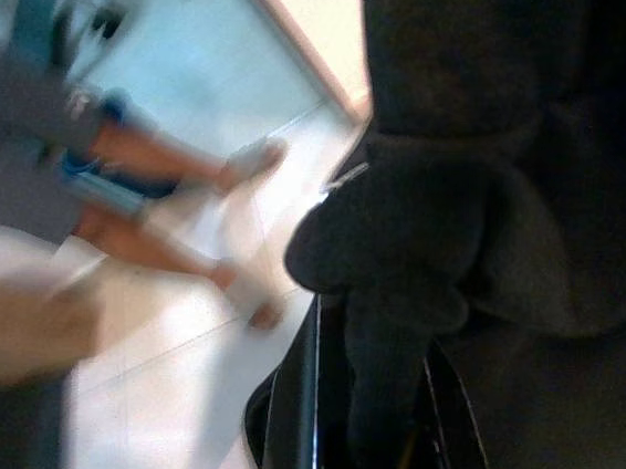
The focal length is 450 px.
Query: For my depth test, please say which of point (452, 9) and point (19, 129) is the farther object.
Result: point (19, 129)
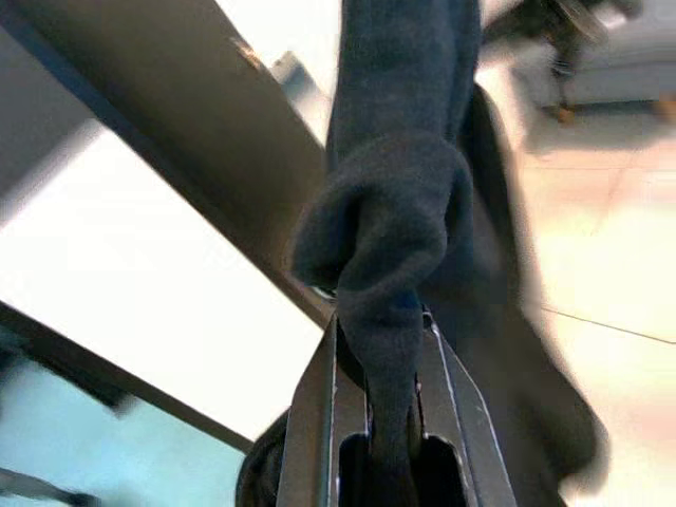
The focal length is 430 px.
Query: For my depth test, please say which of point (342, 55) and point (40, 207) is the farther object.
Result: point (40, 207)
